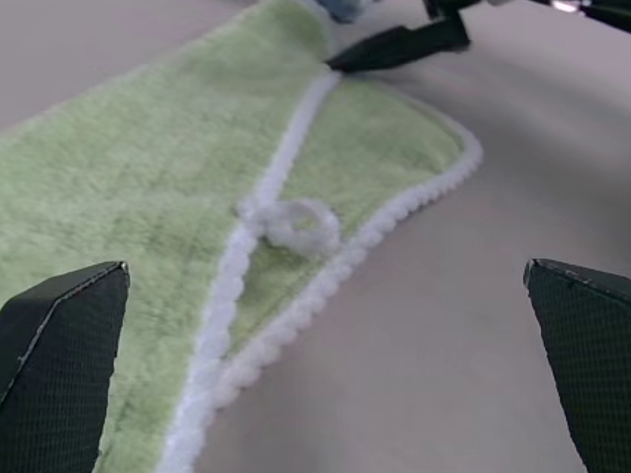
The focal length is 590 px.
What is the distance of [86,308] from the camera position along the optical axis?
0.267 ft

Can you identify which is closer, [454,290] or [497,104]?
[454,290]

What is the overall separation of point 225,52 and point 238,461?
0.24 metres

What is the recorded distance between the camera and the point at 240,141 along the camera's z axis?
245 mm

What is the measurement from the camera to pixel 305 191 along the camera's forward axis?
231 mm

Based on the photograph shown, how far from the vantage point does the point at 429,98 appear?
13.42 inches

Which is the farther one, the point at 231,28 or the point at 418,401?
the point at 231,28

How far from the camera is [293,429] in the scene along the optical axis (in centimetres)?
15.3

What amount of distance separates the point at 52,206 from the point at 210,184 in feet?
0.19

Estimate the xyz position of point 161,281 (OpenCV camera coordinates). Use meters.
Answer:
(-0.046, 0.013, 0.170)

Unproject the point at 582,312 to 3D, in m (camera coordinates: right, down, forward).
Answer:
(0.039, 0.011, 0.088)

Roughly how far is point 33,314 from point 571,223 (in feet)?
0.82

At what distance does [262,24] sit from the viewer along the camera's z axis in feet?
1.15

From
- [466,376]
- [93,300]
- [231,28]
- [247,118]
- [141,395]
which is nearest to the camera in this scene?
[93,300]

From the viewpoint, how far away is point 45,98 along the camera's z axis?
0.808 ft

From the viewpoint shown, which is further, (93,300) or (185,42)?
(185,42)

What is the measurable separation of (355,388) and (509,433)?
0.05m

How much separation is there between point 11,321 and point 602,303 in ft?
0.26

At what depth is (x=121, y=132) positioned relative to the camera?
23.0cm

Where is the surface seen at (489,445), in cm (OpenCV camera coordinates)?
(4.9, 5.9, 16.7)

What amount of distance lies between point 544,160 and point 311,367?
202 mm

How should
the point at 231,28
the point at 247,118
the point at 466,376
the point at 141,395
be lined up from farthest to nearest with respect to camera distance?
the point at 231,28 > the point at 247,118 > the point at 466,376 > the point at 141,395

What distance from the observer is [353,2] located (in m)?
0.40
